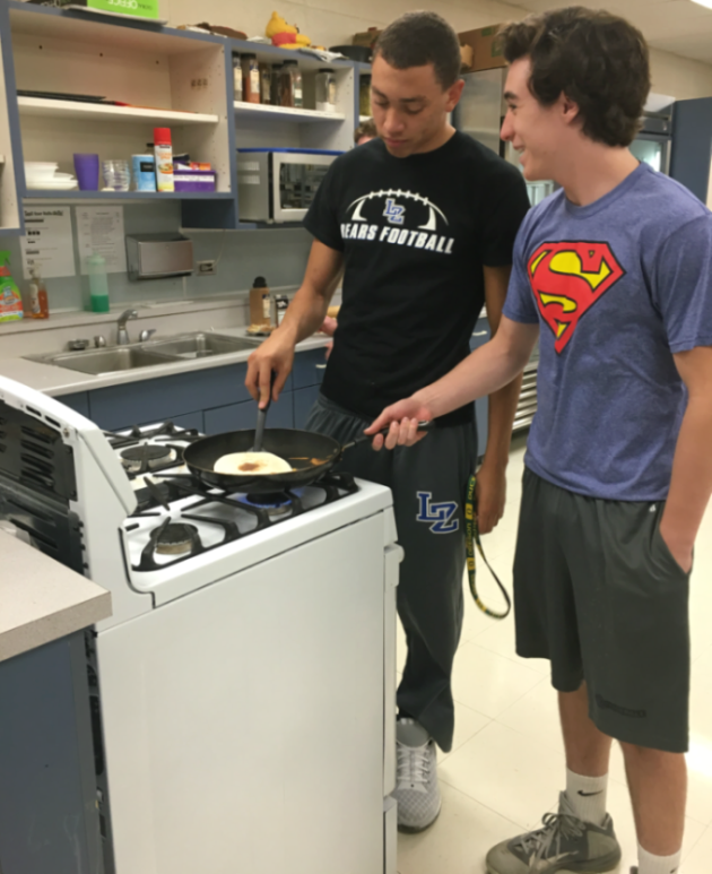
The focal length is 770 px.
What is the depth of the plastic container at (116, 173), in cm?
299.2
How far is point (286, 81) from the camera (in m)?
3.459
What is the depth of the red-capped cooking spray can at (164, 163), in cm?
302.9
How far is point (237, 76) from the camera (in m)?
3.240
